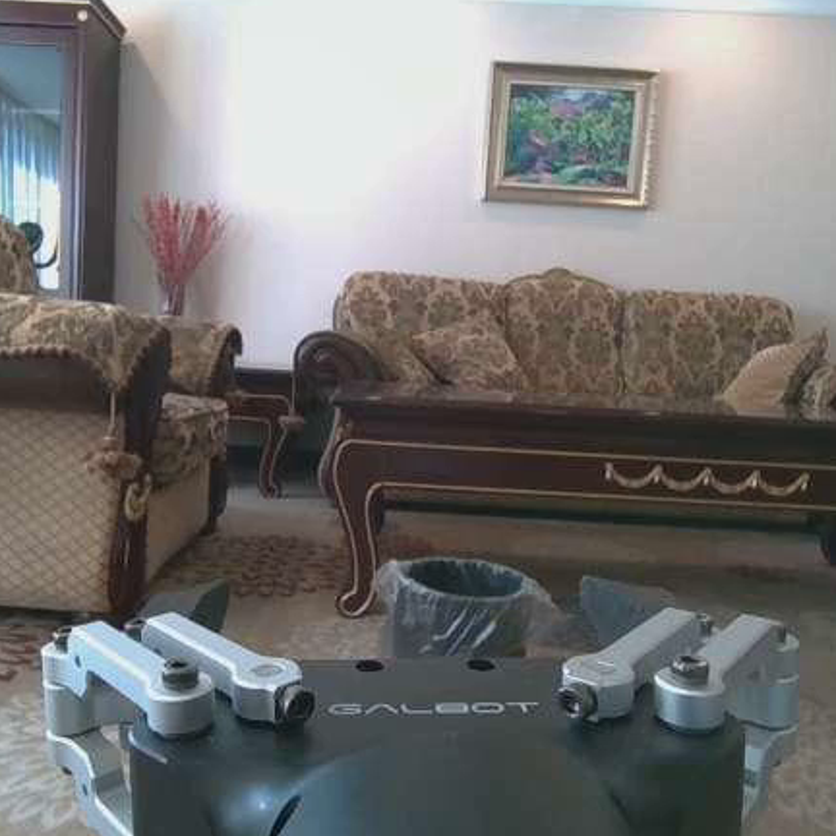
Q1. Could a parallel gripper set to 200 cm close around the framed landscape painting? (yes/no)
A1. yes

Q2. What's the range from the camera to the framed landscape painting?
A2. 366 cm

